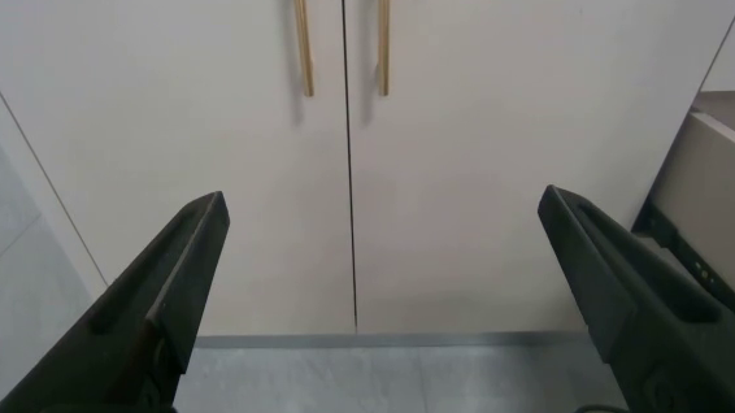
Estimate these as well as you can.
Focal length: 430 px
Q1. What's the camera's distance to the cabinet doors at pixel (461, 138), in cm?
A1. 53.2 cm

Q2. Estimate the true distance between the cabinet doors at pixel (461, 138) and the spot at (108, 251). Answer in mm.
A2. 539 mm

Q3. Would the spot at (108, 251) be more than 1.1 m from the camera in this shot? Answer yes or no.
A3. no

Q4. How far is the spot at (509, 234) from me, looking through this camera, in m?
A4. 0.625 m

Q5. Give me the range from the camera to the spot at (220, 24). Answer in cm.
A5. 44.4 cm

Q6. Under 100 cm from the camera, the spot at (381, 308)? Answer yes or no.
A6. yes

